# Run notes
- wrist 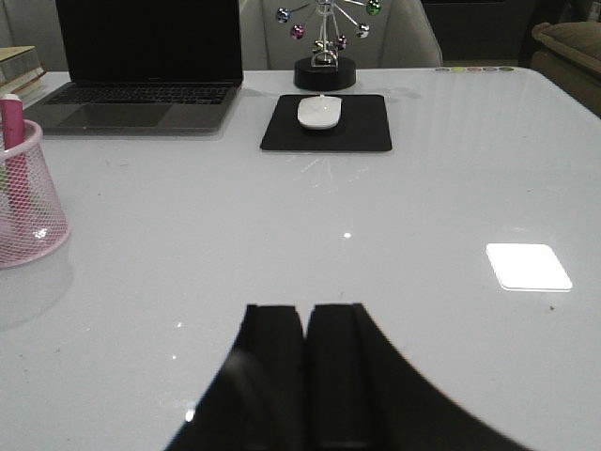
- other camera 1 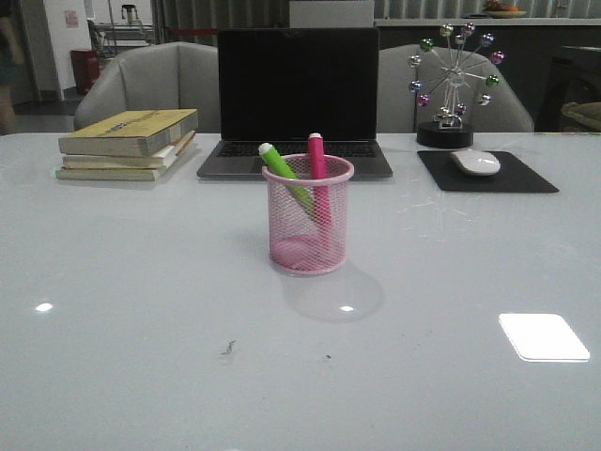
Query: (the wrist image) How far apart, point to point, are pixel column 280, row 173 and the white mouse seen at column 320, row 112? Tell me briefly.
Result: It comes to 5.6 inches.
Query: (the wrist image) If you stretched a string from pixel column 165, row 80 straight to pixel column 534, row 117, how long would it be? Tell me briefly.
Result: Best guess: 22.8 inches.
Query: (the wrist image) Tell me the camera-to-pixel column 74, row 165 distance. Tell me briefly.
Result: Pixel column 74, row 165 sits about 21.7 inches away.
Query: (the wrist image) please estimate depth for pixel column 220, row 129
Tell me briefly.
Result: Roughly 24.9 inches from the viewpoint.
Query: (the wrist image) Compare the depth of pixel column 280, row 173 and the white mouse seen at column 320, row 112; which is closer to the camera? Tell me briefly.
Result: Pixel column 280, row 173.
